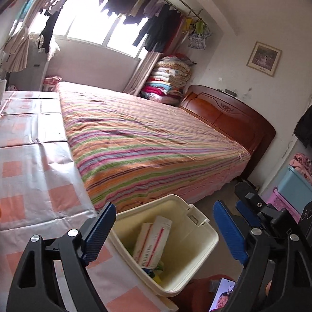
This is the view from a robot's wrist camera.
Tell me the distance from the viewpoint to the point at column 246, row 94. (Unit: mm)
About 1790 mm
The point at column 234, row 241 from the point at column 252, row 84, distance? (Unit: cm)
About 244.3 cm
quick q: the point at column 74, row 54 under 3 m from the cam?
Yes
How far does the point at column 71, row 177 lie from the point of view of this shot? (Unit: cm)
About 27.9 cm
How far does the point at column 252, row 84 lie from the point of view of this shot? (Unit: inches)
About 66.6 in
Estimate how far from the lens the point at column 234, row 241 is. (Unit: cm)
About 6.8 cm
